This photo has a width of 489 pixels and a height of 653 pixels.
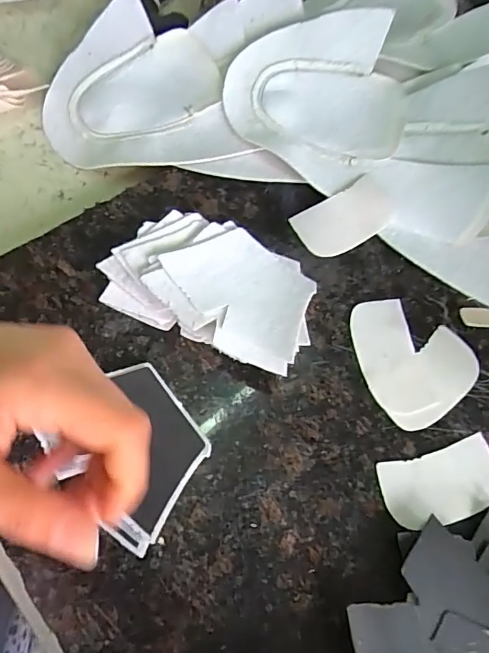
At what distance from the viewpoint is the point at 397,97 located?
1.348 feet

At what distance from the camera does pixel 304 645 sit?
0.268 metres

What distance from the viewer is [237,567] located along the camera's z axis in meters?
0.280

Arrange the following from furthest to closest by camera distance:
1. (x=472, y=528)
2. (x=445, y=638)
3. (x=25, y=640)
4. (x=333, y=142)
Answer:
(x=333, y=142), (x=25, y=640), (x=472, y=528), (x=445, y=638)

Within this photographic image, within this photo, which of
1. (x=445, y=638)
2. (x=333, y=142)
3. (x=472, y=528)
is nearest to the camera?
(x=445, y=638)

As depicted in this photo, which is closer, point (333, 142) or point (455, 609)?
point (455, 609)

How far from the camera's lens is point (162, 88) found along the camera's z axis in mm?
409

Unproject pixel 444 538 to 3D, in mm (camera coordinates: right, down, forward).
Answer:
(122, 129, 292)

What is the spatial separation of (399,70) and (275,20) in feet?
0.400

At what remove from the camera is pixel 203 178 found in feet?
1.240

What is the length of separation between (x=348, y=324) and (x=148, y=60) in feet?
0.922

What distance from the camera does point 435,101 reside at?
0.400 meters

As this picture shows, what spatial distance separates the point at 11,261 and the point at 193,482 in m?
0.196

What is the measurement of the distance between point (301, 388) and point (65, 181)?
0.255 metres

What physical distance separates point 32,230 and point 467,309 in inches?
13.26

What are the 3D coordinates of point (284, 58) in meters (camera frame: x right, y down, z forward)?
(0.034, -0.226, 0.405)

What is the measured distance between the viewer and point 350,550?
292 millimetres

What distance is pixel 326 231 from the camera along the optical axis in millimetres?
372

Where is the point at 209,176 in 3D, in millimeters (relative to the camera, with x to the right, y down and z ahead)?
(-28, -118, 377)

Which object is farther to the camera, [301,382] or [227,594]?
[301,382]

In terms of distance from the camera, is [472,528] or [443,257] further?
[443,257]

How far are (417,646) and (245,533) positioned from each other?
108 mm

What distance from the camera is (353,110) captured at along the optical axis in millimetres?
409
